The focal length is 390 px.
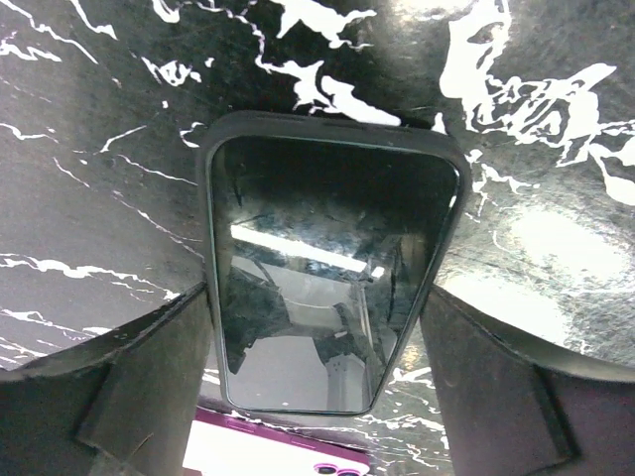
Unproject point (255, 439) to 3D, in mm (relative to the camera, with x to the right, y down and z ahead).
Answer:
(-39, 116, 226)

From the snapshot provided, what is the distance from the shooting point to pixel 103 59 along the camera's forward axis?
0.097 metres

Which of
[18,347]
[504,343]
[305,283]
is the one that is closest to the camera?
[504,343]

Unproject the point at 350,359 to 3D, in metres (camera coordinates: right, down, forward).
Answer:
(0.012, 0.048, 0.158)

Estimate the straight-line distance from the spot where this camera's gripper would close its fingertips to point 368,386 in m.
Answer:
0.055

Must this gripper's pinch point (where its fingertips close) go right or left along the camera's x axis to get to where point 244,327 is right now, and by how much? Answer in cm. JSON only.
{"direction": "left", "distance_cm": 2.7}

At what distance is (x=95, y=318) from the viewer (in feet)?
0.541

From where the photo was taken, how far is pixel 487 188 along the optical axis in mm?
119

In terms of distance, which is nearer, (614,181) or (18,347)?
(614,181)

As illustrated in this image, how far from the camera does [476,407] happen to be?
0.317ft

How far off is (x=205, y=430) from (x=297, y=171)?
7.08 inches

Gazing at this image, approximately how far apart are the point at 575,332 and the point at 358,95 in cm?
14.2

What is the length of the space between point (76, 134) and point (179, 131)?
30mm

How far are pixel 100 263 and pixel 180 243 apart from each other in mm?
34

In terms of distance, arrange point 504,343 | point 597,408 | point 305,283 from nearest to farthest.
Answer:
1. point 597,408
2. point 504,343
3. point 305,283

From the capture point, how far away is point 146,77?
9.9 cm

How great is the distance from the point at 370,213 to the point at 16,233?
123mm

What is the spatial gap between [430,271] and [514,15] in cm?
7.3

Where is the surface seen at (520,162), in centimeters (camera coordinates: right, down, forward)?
(5.8, -2.4, 11.3)

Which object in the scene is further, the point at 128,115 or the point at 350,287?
the point at 350,287

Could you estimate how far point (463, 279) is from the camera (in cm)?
14.5

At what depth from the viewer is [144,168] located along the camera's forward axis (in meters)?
0.117

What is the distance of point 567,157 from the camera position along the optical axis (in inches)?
4.40

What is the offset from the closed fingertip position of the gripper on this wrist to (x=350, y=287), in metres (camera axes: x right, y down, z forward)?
(0.012, -0.004, -0.018)

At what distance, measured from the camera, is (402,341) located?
0.495ft

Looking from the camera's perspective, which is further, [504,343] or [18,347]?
[18,347]

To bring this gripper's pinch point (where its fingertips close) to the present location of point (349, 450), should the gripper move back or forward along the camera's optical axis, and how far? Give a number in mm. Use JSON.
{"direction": "forward", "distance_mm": 97}
